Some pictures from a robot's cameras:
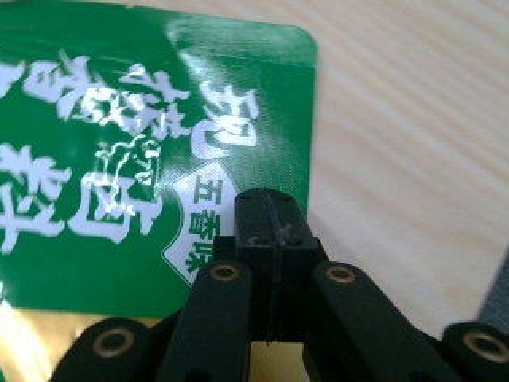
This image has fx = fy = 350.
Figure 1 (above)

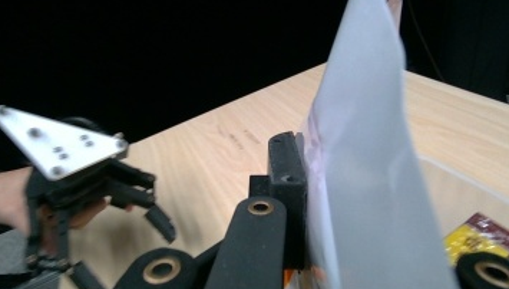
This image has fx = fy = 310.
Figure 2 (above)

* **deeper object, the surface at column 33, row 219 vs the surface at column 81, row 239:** the surface at column 81, row 239
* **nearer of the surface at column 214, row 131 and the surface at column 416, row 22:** the surface at column 214, row 131
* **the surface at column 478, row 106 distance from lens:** 430 millimetres
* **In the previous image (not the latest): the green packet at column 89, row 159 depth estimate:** 117 millimetres
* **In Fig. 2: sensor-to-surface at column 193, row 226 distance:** 374 millimetres
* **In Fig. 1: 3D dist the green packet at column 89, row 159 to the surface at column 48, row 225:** 26 millimetres
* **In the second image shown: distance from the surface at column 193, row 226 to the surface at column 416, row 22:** 1432 millimetres
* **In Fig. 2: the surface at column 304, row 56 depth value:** 959 millimetres
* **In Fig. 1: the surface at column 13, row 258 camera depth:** 106 millimetres
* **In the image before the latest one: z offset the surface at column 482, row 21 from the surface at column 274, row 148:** 30 millimetres
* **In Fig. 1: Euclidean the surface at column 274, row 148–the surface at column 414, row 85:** 68 millimetres
